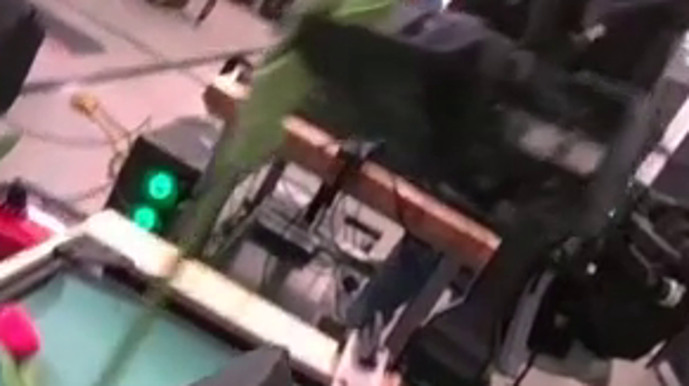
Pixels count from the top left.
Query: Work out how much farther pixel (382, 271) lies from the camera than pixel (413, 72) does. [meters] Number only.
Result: 2.198
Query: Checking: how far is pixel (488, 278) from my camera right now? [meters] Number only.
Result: 0.701
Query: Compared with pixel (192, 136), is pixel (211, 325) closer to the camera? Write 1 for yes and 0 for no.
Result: 1
